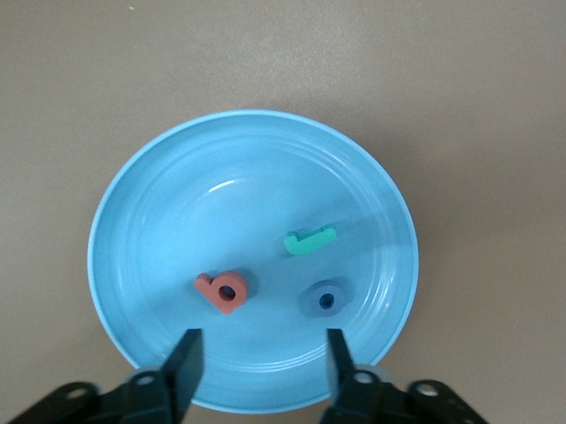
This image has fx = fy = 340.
[request] The blue plate at [142, 230] or the spot at [546, 407]: which one is farther away from the camera?
[reply] The spot at [546, 407], by depth.
[request] Distance from the blue plate at [142, 230] to the spot at [206, 255]? In cm, please.
[reply] 4.2 cm
[request] Estimate depth: the spot at [206, 255]. In cm, please.
[reply] Looks like 21.9 cm.
[request] Estimate the camera's range to the spot at [45, 91]. In cm, please.
[reply] Somewhere near 19.6 cm.
